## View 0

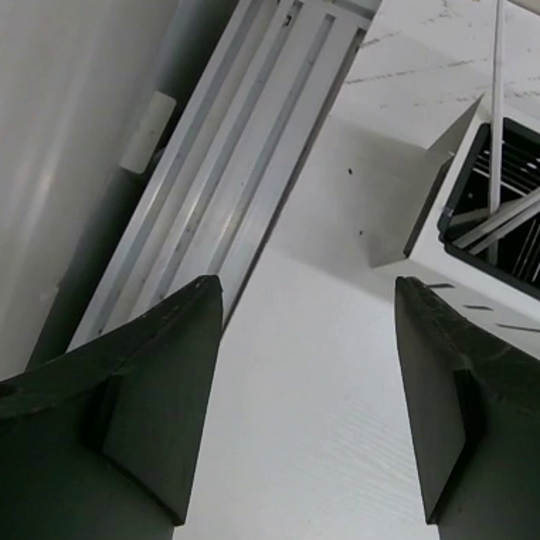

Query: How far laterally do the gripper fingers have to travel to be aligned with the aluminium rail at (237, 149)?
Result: Left: 6.5 centimeters.
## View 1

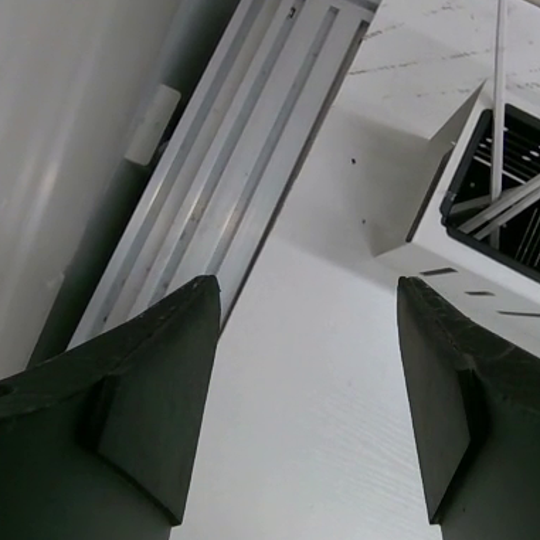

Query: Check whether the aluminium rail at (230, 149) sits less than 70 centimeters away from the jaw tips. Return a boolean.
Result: True
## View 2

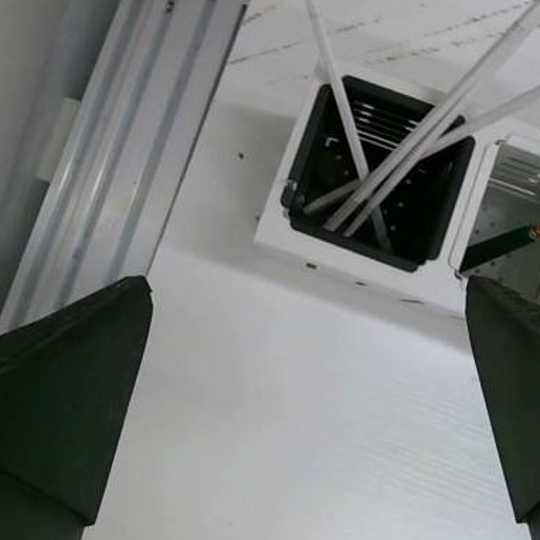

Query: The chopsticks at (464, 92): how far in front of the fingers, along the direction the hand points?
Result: 13.6 centimeters.
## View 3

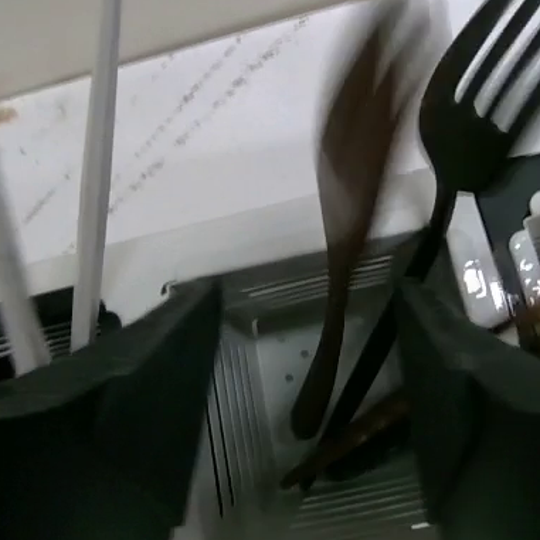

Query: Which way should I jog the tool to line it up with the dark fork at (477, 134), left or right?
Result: Right.
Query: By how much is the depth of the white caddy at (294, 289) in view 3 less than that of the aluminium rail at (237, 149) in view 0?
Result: 29.5 centimeters.
